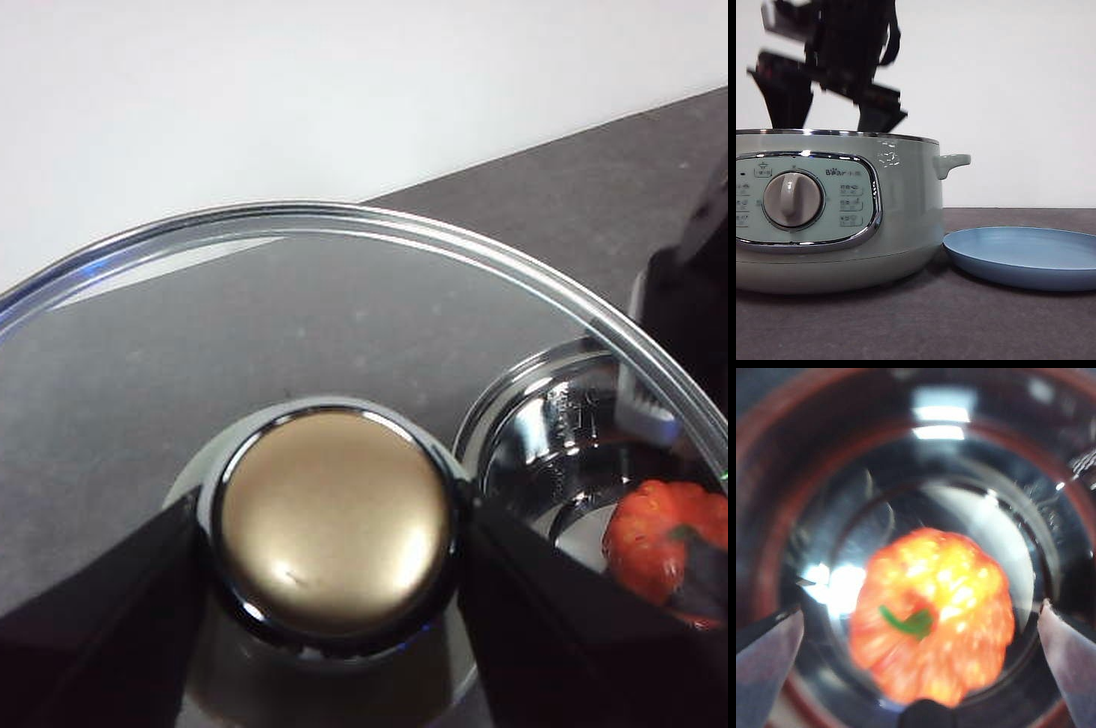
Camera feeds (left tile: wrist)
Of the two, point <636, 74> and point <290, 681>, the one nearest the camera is point <290, 681>.
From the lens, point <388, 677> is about 11.0 cm away.
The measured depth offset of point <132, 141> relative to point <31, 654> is 66.9 cm.
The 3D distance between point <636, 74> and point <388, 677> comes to 91.9 cm.
